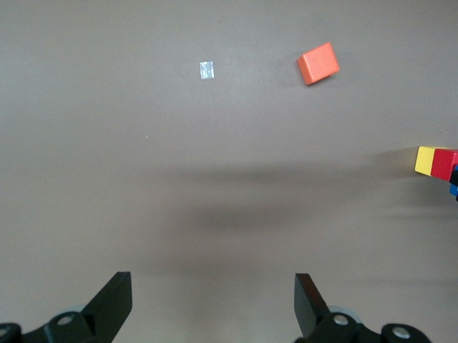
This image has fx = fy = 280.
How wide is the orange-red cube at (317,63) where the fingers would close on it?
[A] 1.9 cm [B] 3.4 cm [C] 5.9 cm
[C] 5.9 cm
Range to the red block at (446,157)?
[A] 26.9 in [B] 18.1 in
[B] 18.1 in
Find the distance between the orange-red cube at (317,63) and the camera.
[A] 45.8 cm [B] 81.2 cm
[A] 45.8 cm
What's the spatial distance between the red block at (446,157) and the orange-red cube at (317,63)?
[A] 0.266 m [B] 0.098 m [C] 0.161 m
[A] 0.266 m
